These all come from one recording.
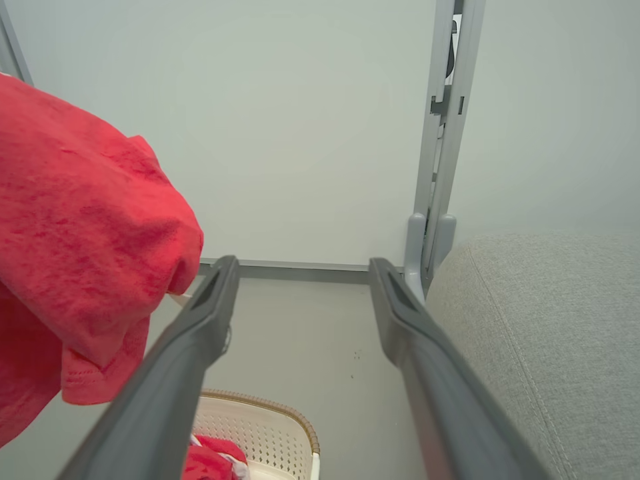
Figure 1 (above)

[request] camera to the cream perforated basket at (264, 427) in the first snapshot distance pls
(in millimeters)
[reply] 493 millimetres
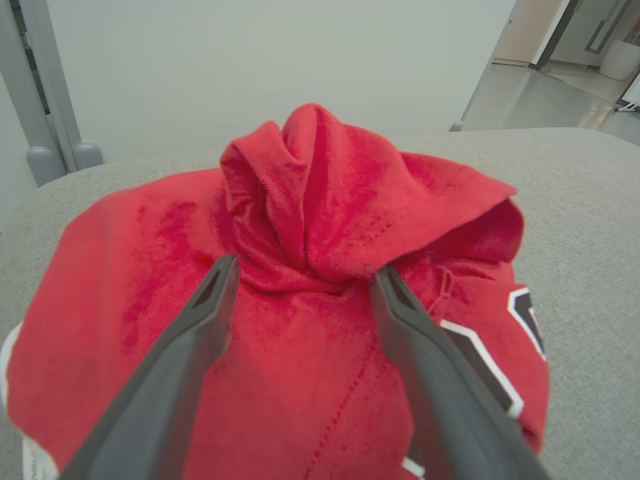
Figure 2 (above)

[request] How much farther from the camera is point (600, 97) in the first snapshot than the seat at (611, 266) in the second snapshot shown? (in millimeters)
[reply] 346 millimetres
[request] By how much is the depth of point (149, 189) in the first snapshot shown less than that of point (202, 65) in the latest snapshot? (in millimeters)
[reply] 350 millimetres
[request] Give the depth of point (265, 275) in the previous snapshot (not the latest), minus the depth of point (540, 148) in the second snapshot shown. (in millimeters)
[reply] 511 millimetres
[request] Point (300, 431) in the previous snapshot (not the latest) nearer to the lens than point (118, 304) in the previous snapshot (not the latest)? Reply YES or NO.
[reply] NO
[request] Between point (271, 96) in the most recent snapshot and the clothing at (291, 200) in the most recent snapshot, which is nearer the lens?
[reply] The clothing at (291, 200) in the most recent snapshot
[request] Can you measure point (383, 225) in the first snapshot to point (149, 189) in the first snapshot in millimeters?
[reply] 703 millimetres
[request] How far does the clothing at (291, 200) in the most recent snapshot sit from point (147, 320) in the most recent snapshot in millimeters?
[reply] 65 millimetres
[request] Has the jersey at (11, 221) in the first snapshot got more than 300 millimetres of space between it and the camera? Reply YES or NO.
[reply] NO
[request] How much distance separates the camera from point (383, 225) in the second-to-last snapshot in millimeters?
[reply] 845 millimetres
